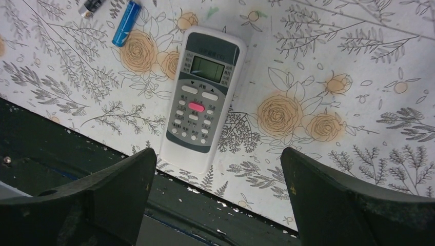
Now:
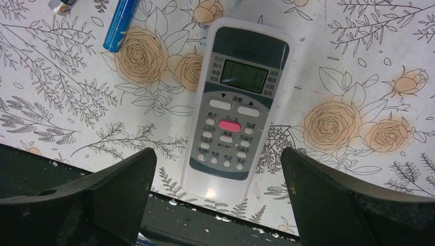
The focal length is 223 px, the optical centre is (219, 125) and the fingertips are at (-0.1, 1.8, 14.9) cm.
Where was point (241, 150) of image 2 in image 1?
[205, 127]
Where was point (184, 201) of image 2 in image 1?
[163, 172]
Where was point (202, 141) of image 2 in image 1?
[176, 117]
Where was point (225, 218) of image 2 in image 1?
[195, 190]
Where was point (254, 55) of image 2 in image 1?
[215, 54]
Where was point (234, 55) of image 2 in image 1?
[200, 52]
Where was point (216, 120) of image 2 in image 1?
[186, 101]
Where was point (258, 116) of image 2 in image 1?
[217, 100]
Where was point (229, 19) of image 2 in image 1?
[199, 27]
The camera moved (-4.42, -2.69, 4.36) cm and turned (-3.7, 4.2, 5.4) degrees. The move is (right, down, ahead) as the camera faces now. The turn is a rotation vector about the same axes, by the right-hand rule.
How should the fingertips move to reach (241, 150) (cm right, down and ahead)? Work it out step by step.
In image 1: (205, 127)
Lens distortion: small
With the camera's turn undone = (205, 127) rotated by (3.7, -4.2, -5.4) degrees = (188, 115)
Shift in x = 188 − 241 = -53 px
Pixels from centre = 188 − 219 = -31 px
Depth = (focal length × move right − pixels from centre × move ahead) / shift = (223 × (-4.42) − (-31) × 4.36) / (-53) = (-985.66 − (-135.16)) / (-53) = -850.5 / (-53) = 16.0 cm
Right of the camera = (x − centre x) × depth / focal length = (241 − 219) × 16.0 / 223 = 1.6 cm
Down from the camera = (y − centre y) × depth / focal length = (150 − 125) × 16.0 / 223 = 1.8 cm
Offset = (right, down, depth) − fingertips = (1.6, 1.8, 16.0) − (-0.1, 1.8, 14.9) = (1.7, 0.0, 1.1) cm
Between the fingers? maybe
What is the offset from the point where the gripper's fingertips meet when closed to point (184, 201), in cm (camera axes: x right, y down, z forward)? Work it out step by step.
In image 1: (163, 172)
Lens distortion: small
With the camera's turn undone = (163, 172) rotated by (3.7, -4.2, -5.4) degrees = (150, 164)
Shift in y = 164 − 201 = -37 px
Pixels from centre = 164 − 125 = 39 px
Depth = (focal length × move down − pixels from centre × move ahead) / shift = (223 × (-2.69) − 39 × 4.36) / (-37) = (-599.87 − 170.04) / (-37) = -769.91 / (-37) = 20.8 cm
Right of the camera = (x − centre x) × depth / focal length = (184 − 219) × 20.8 / 223 = -3.3 cm
Down from the camera = (y − centre y) × depth / focal length = (201 − 125) × 20.8 / 223 = 7.1 cm
Offset = (right, down, depth) − fingertips = (-3.3, 7.1, 20.8) − (-0.1, 1.8, 14.9) = (-3.2, 5.3, 5.9) cm
Between the fingers? no
